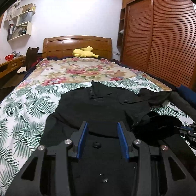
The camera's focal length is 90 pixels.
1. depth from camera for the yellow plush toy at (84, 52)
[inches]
62.4
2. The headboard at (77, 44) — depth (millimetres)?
1619
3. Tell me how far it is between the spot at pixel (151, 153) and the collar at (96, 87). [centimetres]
51.4
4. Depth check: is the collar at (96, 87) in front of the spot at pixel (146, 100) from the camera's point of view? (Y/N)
N
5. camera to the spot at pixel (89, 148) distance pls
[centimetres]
22.0
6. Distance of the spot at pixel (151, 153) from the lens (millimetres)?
61
